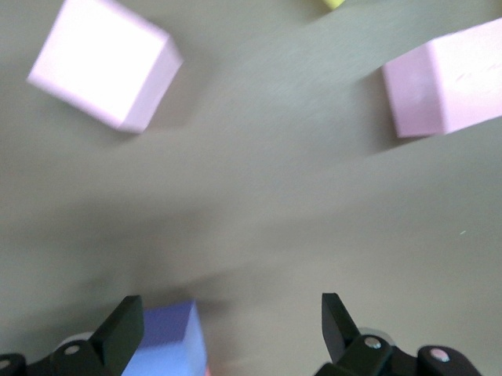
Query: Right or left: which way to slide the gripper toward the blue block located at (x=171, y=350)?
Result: left
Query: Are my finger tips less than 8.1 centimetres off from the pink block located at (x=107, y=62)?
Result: no
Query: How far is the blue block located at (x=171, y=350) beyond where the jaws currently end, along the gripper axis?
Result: ~1.5 inches
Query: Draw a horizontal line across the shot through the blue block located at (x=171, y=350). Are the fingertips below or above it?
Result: above
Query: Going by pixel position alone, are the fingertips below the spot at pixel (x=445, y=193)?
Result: yes
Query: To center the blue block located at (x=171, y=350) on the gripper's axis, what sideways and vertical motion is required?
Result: left: 1.8 inches / down: 2.2 inches
